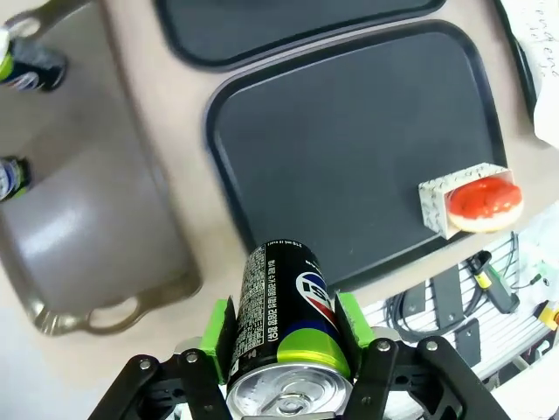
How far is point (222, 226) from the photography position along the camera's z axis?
0.342 m

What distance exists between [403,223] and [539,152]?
259 millimetres

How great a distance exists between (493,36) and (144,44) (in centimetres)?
43.1

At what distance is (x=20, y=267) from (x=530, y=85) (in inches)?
29.16

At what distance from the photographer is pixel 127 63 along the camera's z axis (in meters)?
0.279

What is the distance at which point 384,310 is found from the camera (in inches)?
22.67

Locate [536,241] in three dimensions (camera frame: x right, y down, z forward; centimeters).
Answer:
(57.0, 3.6, 55.4)

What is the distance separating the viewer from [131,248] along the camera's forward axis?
33.6 cm

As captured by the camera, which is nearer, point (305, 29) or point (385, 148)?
point (305, 29)

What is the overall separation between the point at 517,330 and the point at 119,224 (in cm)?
92.2

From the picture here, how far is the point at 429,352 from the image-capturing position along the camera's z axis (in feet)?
0.291

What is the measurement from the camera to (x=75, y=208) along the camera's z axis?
0.315 m

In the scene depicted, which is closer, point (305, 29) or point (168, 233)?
point (305, 29)

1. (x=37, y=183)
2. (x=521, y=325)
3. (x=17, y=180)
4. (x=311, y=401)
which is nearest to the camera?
(x=311, y=401)

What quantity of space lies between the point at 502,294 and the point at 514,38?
19.71 inches

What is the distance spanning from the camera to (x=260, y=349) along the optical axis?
0.100 m

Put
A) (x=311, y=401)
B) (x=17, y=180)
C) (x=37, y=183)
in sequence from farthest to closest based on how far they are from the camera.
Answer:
(x=37, y=183) → (x=17, y=180) → (x=311, y=401)

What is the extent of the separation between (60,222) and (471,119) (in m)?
0.521

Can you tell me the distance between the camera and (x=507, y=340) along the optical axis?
0.659 metres

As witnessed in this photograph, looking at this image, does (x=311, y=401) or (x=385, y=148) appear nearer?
(x=311, y=401)

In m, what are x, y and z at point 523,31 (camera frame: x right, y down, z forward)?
(0.297, -0.241, 0.255)

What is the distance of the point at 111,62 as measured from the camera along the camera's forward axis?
275 millimetres

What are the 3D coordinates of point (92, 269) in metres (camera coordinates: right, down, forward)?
(-0.240, 0.055, 0.339)
